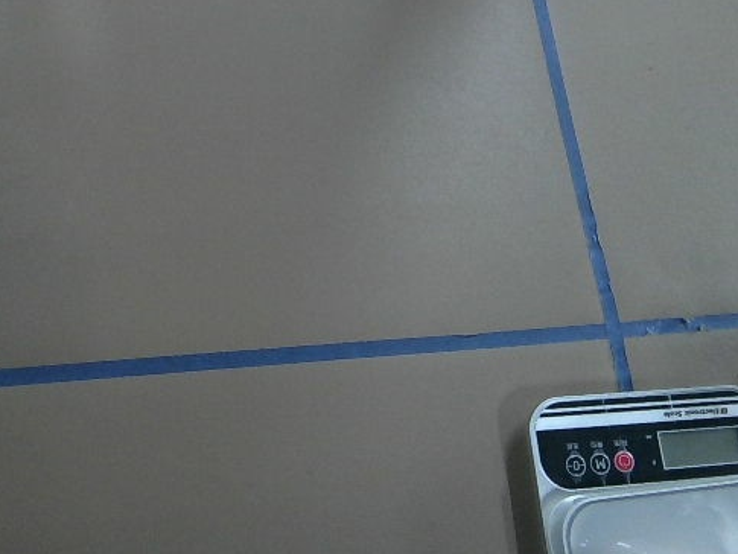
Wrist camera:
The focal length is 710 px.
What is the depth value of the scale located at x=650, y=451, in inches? roughly 16.4 inches
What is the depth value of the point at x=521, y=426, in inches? roughly 16.8 inches
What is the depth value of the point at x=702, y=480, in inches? roughly 16.3 inches
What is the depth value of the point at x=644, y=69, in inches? roughly 20.4 inches
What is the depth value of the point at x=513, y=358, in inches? roughly 17.2 inches
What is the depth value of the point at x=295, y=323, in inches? roughly 16.5 inches
